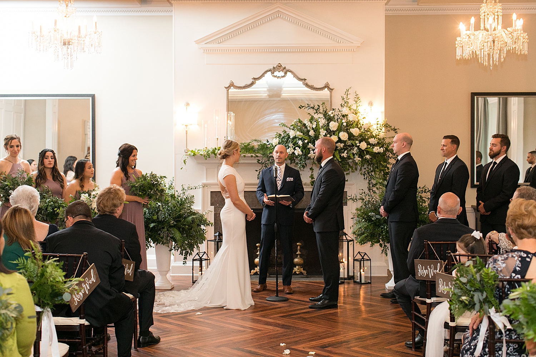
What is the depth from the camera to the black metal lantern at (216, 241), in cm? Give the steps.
Edge pixels: (218, 230), (216, 253)
True size across the view: about 31.3 cm
Size in pixels = sqrt((218 - 216)^2 + (253 - 230)^2) = 23 px
Focal length: about 500 px
Distance from the camera = focal length * true size / size in pixels = 500 * 31.3 / 23 = 680.4 cm
